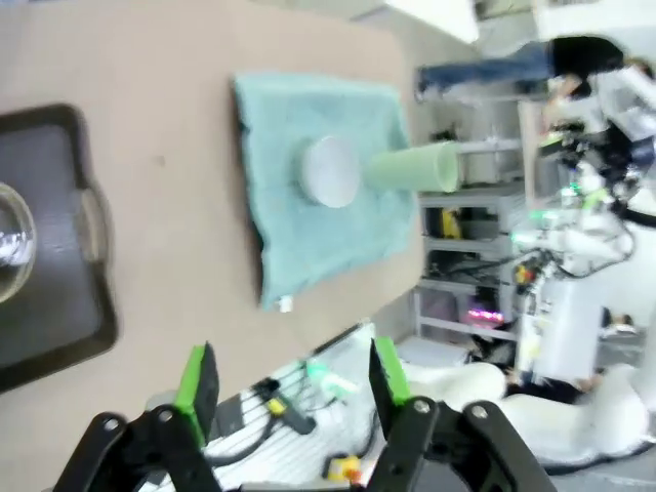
Which is further into the scene, the spot at pixel (437, 138) or the spot at pixel (386, 272)?
The spot at pixel (437, 138), it's more distant.
Which has the larger distance to the camera, the spot at pixel (299, 264) or the spot at pixel (520, 214)?
The spot at pixel (520, 214) is the more distant one.
Is the spot at pixel (68, 324) more remote from the camera than the spot at pixel (181, 290)?
no
